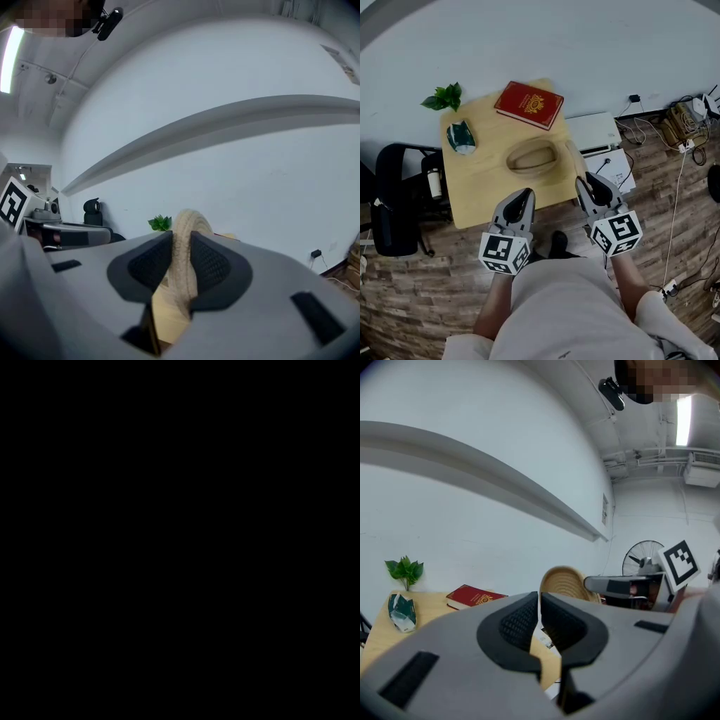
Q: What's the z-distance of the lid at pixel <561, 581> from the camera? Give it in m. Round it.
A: ~0.22 meters
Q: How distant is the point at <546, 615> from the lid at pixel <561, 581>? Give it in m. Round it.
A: ~0.14 meters
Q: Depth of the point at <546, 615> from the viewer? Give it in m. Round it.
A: ~0.09 meters
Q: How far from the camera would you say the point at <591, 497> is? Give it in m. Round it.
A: ~1.31 meters
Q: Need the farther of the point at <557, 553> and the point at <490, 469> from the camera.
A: the point at <557, 553>
